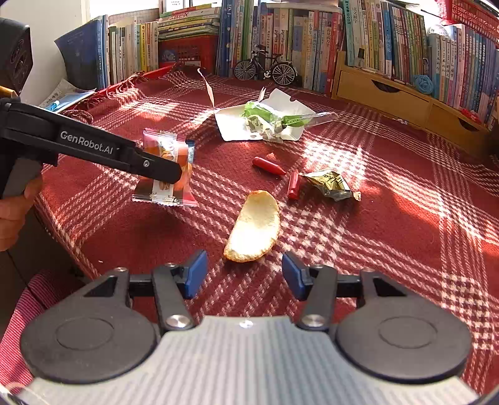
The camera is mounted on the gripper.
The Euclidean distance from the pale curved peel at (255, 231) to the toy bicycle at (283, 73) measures 55 centimetres.
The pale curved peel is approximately 4 centimetres in width.
